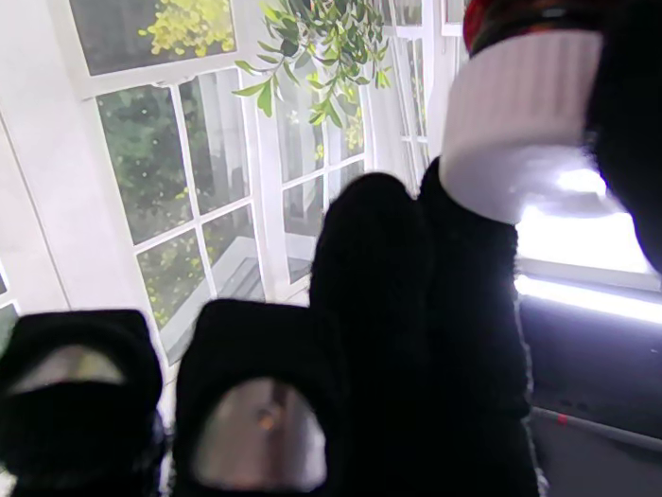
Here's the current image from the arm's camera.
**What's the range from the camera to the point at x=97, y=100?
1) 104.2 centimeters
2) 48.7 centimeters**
2) 48.7 centimeters

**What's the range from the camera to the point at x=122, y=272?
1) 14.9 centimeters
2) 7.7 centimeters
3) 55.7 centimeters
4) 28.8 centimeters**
3) 55.7 centimeters

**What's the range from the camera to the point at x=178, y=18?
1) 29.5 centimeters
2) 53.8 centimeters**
2) 53.8 centimeters

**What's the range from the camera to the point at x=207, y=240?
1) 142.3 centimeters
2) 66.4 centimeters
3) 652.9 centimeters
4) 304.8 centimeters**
2) 66.4 centimeters

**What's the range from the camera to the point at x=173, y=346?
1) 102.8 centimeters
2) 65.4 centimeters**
2) 65.4 centimeters

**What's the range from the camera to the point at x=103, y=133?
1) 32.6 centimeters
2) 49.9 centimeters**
2) 49.9 centimeters

